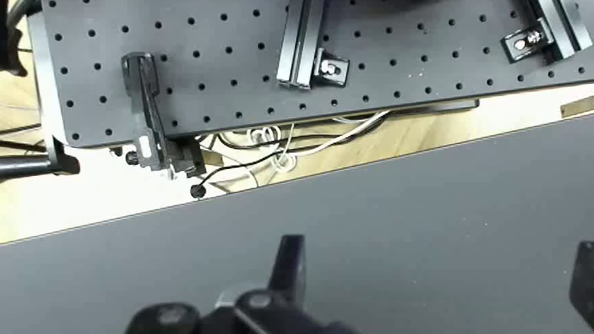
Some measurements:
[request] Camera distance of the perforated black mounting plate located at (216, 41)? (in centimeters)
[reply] 52.7
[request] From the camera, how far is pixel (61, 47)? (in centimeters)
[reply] 53.5
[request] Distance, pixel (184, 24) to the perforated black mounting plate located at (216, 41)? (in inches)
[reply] 1.4
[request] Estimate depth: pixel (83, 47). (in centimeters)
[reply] 53.4
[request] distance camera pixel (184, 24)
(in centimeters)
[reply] 52.8
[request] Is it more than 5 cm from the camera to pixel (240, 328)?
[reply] yes
